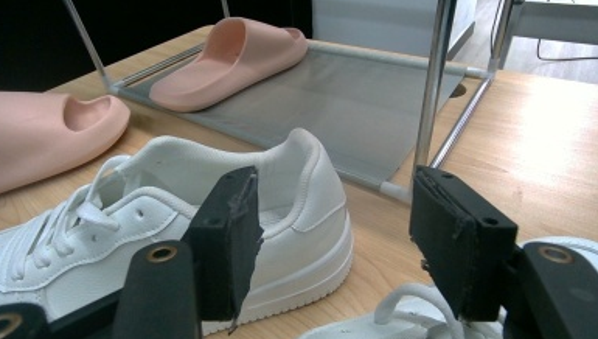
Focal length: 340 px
- How far back from the lens is point (225, 108)? No need to be exact. Tell me briefly.
- Approximately 44cm.
- point (354, 69) further from lens than point (471, 30)
True or false?
- False
- For this image, is the camera closer to point (350, 171) or not, when compared with point (224, 244)? True or false?
- False
- How much distance separates the camera from point (393, 157)? No need to be exact. Tell me briefly.
- Maybe 33cm.
